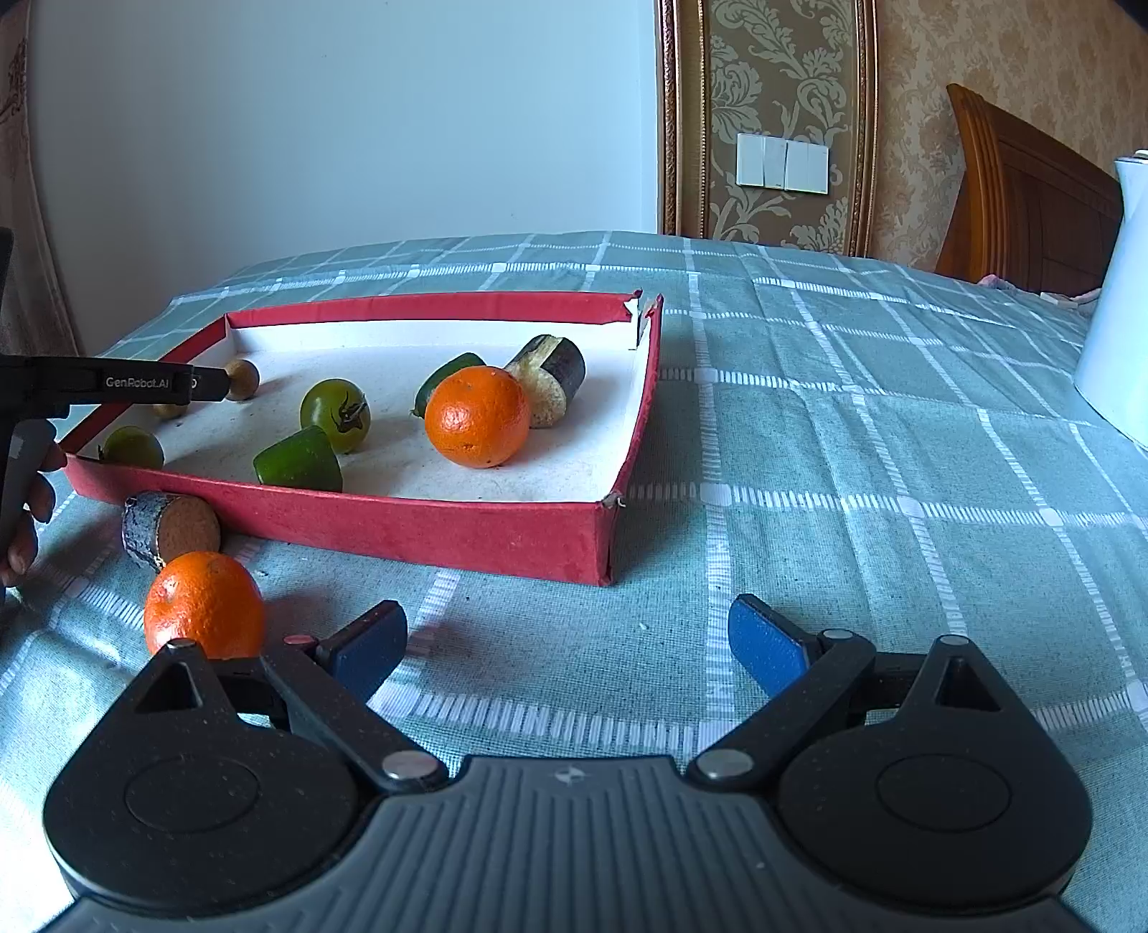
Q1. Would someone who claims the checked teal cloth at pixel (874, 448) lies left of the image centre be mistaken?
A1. Yes.

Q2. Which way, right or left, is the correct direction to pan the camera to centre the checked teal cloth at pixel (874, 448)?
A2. Right.

